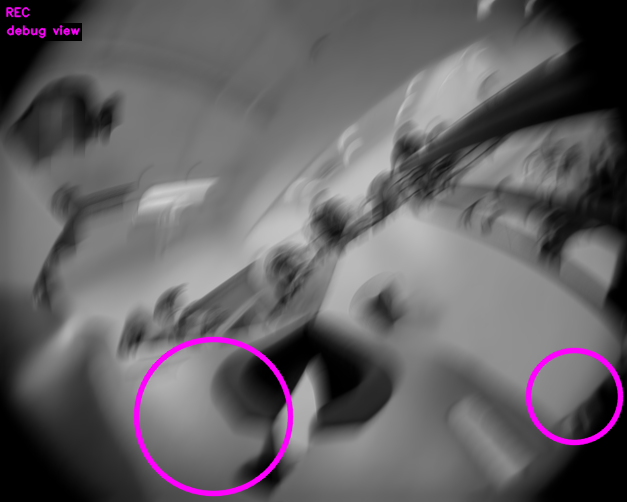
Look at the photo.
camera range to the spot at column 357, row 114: 2.1m
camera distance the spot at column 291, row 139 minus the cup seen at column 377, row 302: 2.4m
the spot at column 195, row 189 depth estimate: 2.0m
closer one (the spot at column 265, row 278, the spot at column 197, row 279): the spot at column 197, row 279
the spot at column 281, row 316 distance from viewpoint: 3.3m
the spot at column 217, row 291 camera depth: 3.0m
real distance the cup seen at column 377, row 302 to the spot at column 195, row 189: 3.0m
